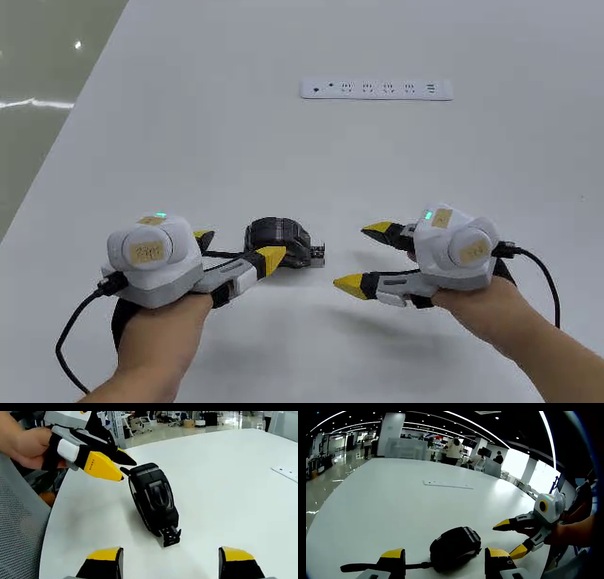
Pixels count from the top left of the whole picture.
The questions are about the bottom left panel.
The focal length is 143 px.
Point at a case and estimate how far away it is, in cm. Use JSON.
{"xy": [155, 495], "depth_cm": 17.1}
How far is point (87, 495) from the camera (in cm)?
29.6
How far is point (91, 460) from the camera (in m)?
0.15
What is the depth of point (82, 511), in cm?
24.6
